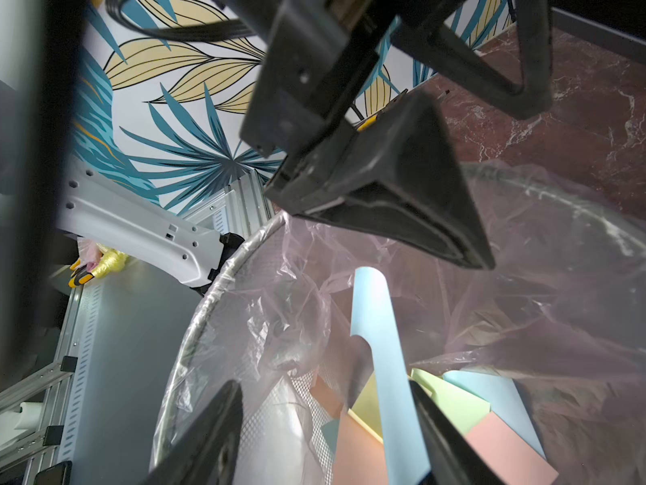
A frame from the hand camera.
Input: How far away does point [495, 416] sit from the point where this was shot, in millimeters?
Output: 218 mm
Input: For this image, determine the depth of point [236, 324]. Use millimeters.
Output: 178 mm
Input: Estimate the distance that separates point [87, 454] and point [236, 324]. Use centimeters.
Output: 55.0 cm
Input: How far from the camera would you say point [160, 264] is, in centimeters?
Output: 30.9 cm
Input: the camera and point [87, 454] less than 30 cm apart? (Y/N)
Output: N
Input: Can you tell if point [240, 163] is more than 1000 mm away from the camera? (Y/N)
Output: N
